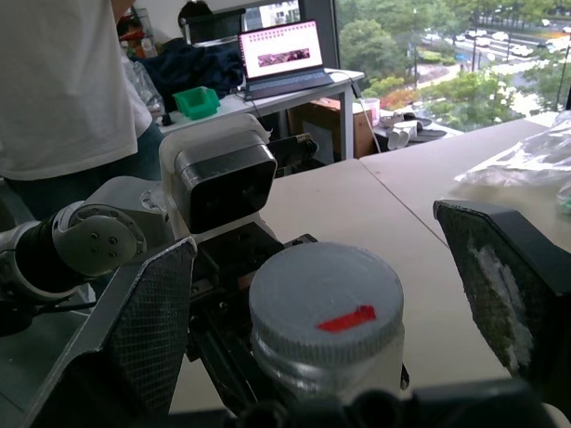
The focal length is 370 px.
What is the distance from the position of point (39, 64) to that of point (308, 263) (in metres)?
0.959

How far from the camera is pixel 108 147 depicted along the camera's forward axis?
88.2 cm

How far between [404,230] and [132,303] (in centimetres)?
46.0

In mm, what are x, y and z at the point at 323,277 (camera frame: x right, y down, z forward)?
(10, 16, 95)

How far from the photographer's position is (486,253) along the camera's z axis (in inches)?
3.05

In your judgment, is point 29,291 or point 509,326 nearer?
point 509,326

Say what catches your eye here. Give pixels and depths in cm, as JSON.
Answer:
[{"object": "ribbed grey lid", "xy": [326, 309], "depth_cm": 8.4}]

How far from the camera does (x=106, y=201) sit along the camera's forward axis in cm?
24.2

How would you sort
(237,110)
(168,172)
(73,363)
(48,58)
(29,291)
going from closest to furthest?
(73,363), (168,172), (29,291), (48,58), (237,110)

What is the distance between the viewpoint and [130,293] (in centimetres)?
7.0

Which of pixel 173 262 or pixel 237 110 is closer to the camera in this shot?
pixel 173 262

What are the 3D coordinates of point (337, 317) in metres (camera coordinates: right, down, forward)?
(0.012, 0.023, 0.083)

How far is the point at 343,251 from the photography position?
0.110 metres

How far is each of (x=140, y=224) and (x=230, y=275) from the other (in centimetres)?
11.0

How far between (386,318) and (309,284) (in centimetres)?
2.1

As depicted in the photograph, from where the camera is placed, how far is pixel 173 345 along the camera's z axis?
0.270 feet

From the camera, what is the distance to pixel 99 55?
2.775 ft

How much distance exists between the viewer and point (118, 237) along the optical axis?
236 mm
